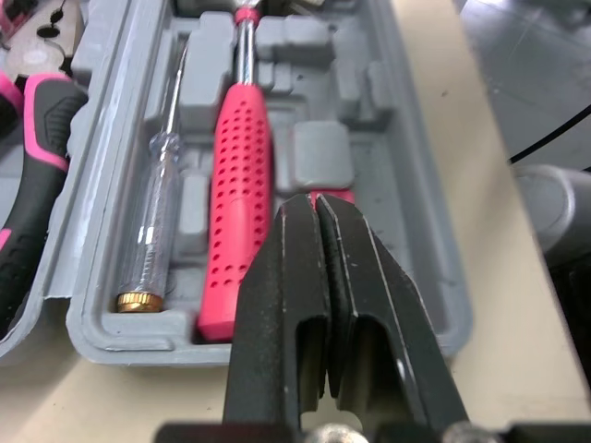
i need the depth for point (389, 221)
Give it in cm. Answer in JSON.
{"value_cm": 14.6}
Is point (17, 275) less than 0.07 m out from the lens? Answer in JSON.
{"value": false}
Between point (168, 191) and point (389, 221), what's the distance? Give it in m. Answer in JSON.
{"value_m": 0.085}
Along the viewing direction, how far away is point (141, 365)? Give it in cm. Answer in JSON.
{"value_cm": 9.3}
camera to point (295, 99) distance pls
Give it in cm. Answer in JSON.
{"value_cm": 16.4}
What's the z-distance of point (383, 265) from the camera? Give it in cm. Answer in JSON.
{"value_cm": 6.7}
